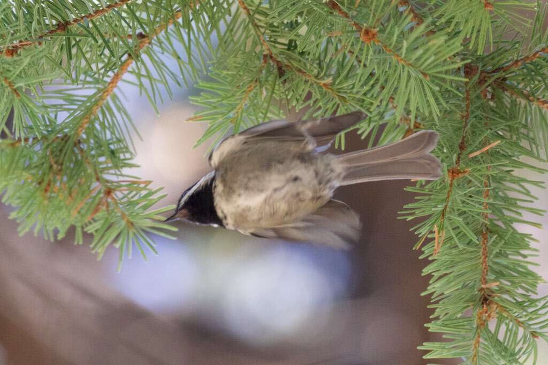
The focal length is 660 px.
From where the picture was taken, the chickadee is about 303 millimeters away.
From where the picture was taken, the spot at pixel (x=420, y=161) is about 294 millimeters away.
From where the picture was taken, the spot at pixel (x=276, y=204) is about 303 millimeters away.
From where the picture was taken, the spot at pixel (x=227, y=165) is about 307 millimeters away.
From where the picture was taken, the spot at pixel (x=466, y=150) is about 291 millimeters away.
The distance from the chickadee at (x=297, y=180) to the spot at pixel (x=227, y=165) is 33 millimeters.
